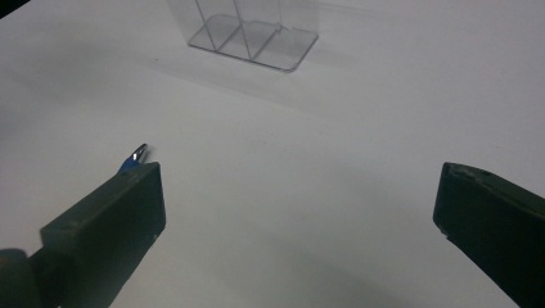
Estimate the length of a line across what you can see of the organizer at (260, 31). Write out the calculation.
True span ≈ 13.0 cm
Opposite edges: (184, 35), (318, 35)
Span in the image = 318 - 184 = 134 px
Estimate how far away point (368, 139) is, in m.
0.195
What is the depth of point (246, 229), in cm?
17.3
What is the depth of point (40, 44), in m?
0.342
